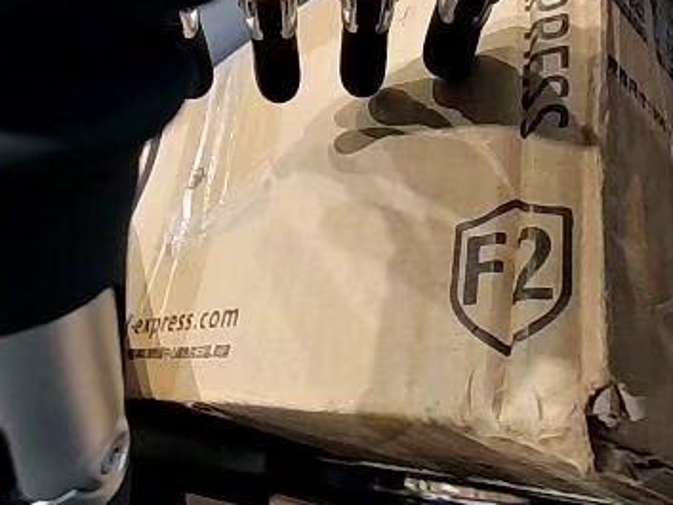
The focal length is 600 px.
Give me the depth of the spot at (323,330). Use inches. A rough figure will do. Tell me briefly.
The spot at (323,330) is at a depth of 6 in.
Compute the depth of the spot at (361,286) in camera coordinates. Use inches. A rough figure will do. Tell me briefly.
From where the picture was taken, the spot at (361,286) is about 6 in away.
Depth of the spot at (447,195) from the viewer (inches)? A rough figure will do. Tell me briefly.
The camera sees the spot at (447,195) at a depth of 5 in.
